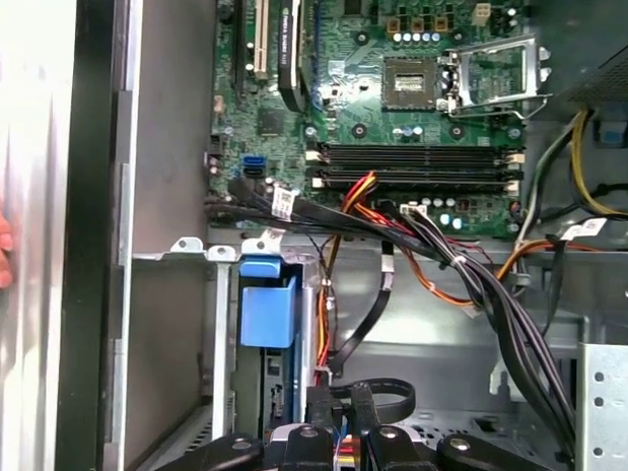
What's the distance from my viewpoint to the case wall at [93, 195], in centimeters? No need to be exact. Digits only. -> 17
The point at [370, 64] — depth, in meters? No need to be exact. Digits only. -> 0.32
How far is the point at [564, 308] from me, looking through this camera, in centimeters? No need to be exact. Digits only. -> 24
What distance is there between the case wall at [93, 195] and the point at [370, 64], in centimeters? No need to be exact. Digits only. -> 24
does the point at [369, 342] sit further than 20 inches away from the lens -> No
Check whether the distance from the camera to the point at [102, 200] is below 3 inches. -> No
